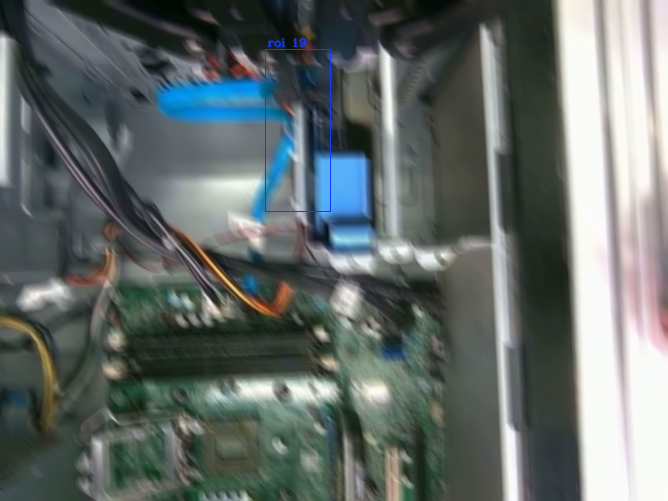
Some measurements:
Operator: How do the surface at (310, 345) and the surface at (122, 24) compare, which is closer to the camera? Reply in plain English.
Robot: The surface at (122, 24).
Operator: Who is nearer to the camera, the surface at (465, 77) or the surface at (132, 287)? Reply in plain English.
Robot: The surface at (465, 77) is closest.
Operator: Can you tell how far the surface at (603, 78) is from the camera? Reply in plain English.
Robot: The camera is 344 millimetres from the surface at (603, 78).
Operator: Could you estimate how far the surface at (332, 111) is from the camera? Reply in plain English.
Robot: I'd estimate 177 millimetres.
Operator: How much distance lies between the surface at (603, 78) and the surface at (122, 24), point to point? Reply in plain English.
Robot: About 380 millimetres apart.
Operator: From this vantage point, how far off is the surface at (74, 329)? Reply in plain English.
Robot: The camera is 305 millimetres from the surface at (74, 329).
